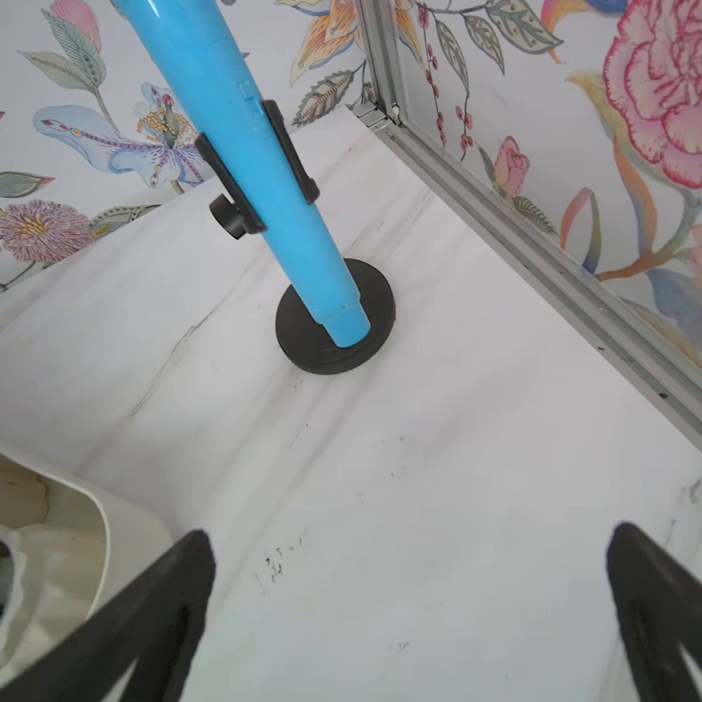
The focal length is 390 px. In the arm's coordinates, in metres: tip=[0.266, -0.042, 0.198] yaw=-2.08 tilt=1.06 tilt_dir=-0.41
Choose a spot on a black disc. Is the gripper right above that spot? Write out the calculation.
Black disc: at (306, 342)
Spot straight below the gripper: (460, 596)
Offset right in the image ≈ -0.120 m
Offset up in the image ≈ 0.177 m
Image right, in the arm's axes = (cos(yaw), sin(yaw)) = (cos(-2.08), sin(-2.08)) = (-0.487, -0.873)
Image up, in the arm's axes = (-sin(yaw), cos(yaw)) = (0.873, -0.487)
Move = offset right × image right + offset up × image up = -0.120 × (-0.487, -0.873) + 0.177 × (0.873, -0.487) = (0.213, 0.019) m
Target = tip + move = (0.266, -0.042) + (0.213, 0.019) = (0.479, -0.023) m
Length of the move = √(0.213² + 0.019²) = 0.214 m
Lined up (within 0.02 m)? 0.214 ≥ 0.02, so no
